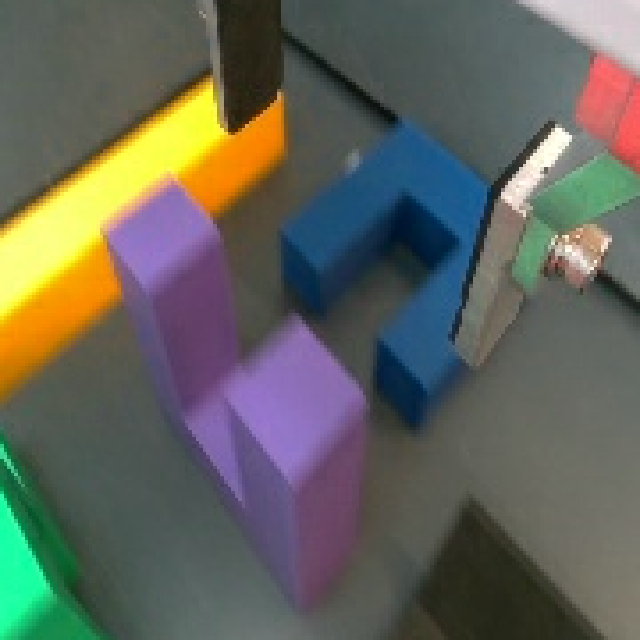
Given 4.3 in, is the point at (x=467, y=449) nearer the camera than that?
no
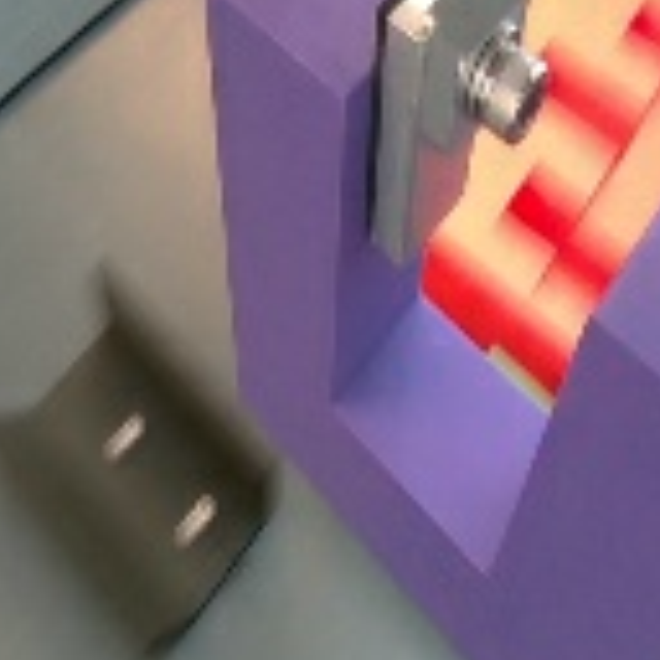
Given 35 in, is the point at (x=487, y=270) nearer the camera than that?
yes
